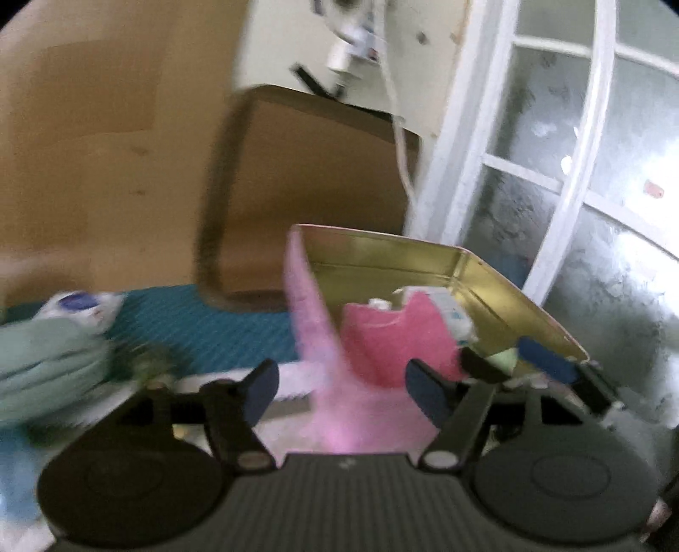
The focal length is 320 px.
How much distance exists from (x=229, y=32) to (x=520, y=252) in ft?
1.81

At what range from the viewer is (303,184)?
0.42 m

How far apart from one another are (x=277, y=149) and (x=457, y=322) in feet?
1.00

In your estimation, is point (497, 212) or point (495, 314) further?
point (497, 212)

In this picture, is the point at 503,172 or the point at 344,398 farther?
the point at 503,172

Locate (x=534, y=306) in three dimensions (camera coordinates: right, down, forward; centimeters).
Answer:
(24.5, 2.2, 36.1)

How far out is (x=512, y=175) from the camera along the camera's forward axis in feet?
1.58

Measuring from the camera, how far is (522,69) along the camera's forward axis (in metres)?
0.41

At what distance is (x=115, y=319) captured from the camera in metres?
0.27

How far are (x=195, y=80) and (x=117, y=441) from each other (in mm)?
383

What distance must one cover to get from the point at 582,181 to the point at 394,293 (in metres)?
0.34

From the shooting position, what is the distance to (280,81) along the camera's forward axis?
345 mm

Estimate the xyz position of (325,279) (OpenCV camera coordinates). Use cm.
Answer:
(-3.0, -1.5, 44.9)

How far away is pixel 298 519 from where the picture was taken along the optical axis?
1.66 inches

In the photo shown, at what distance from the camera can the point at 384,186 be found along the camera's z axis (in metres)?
0.50

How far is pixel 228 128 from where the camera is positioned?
330 millimetres

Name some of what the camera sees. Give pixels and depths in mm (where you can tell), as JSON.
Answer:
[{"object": "folded green cloth", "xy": [47, 361]}, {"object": "pink cloth", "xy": [395, 340]}, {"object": "blue mat", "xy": [204, 323], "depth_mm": 305}]

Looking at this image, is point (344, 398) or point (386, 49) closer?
point (344, 398)
